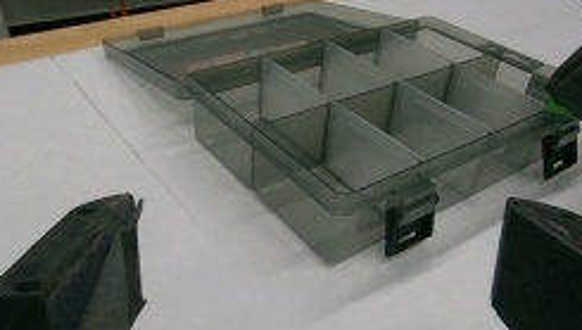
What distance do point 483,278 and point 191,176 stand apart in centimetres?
15.3

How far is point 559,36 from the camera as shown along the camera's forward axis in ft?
1.59

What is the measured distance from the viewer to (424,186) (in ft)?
0.74

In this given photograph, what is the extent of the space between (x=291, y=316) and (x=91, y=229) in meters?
0.14

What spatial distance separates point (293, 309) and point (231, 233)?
2.06 inches

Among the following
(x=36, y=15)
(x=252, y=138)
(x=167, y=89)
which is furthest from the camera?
(x=36, y=15)

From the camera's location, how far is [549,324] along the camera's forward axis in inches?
3.22

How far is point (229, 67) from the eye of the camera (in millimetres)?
298

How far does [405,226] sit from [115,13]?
1.72 metres

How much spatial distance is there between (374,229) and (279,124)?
0.07m

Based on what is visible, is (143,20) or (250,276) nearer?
(250,276)

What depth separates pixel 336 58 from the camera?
0.33 metres

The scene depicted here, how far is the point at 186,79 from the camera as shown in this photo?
0.929 ft

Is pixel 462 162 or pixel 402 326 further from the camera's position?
pixel 462 162

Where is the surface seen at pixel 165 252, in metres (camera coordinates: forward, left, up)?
(0.228, 0.057, -0.040)

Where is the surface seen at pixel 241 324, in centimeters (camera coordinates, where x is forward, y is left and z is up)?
(20.0, 2.0, -6.3)

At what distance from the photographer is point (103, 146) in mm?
294

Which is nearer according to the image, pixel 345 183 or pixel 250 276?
pixel 250 276

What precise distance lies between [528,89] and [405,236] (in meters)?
0.16

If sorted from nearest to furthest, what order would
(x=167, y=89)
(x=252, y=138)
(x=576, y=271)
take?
1. (x=576, y=271)
2. (x=252, y=138)
3. (x=167, y=89)

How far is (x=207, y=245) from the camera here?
0.768 feet

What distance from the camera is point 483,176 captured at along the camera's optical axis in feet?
0.90

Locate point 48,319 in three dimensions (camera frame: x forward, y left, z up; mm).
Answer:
(64, 32, -20)
